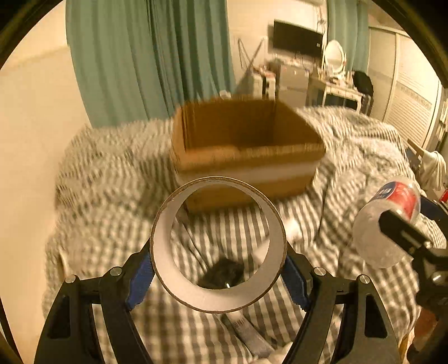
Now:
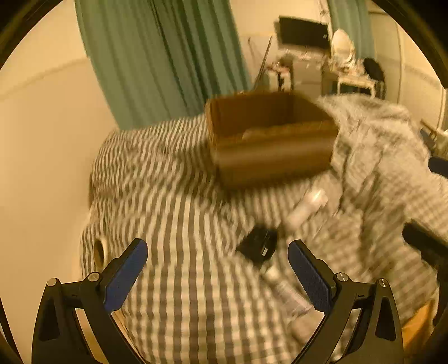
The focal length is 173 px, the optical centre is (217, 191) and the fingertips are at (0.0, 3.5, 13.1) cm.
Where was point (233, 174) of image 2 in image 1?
[197, 198]
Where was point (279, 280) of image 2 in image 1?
[242, 321]
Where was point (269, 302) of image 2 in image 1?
[229, 346]
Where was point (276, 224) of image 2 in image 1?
[243, 257]
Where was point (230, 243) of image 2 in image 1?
[191, 277]
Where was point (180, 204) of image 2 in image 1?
[137, 230]
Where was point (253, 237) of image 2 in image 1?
[216, 273]
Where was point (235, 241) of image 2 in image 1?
[197, 274]
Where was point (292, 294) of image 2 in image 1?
[256, 336]
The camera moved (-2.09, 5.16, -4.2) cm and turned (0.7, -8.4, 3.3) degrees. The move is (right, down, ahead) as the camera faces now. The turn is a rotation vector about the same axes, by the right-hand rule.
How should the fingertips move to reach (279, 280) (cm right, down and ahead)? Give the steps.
Same point in image 1: (242, 321)
Lens distortion: too large to triangulate
Estimated depth ~ 23.1 cm
Right of the camera ~ 9.8 cm
Down from the camera ~ 13.9 cm
From the fingertips = (right, down, depth) - fingertips = (9.8, 13.9, 23.1) - (0.0, 3.5, 13.1) = (9.8, 10.4, 10.0) cm
Would closing now pinch that exact spot? no
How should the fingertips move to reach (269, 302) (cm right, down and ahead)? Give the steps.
Same point in image 1: (229, 346)
Lens distortion: too large to triangulate
Estimated depth ~ 19.1 cm
Right of the camera ~ 7.1 cm
Down from the camera ~ 15.0 cm
From the fingertips = (right, down, depth) - fingertips = (7.1, 15.0, 19.1) - (0.0, 3.5, 13.1) = (7.1, 11.5, 6.0) cm
Would closing now pinch that exact spot? no
